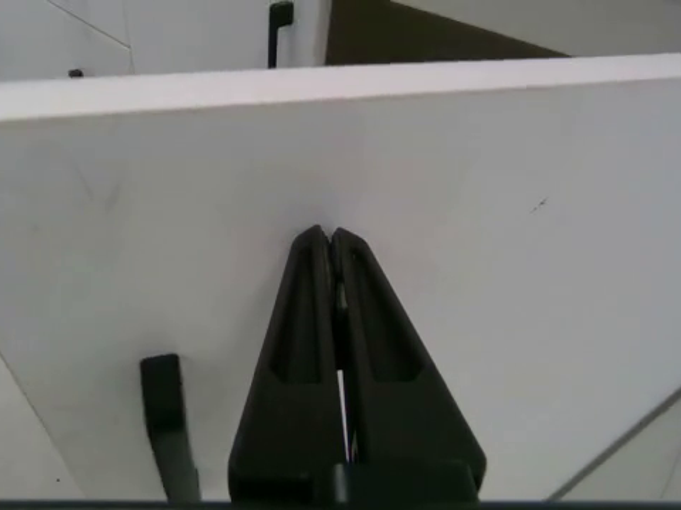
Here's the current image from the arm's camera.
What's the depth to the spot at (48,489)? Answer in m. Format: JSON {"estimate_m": 0.654}
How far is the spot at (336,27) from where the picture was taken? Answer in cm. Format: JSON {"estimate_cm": 41.9}
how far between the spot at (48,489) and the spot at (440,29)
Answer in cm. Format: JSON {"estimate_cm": 79.6}
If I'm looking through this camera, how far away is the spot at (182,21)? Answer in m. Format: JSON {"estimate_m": 0.604}
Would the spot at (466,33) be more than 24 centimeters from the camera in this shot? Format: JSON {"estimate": true}
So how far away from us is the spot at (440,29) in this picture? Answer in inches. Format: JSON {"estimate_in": 14.1}
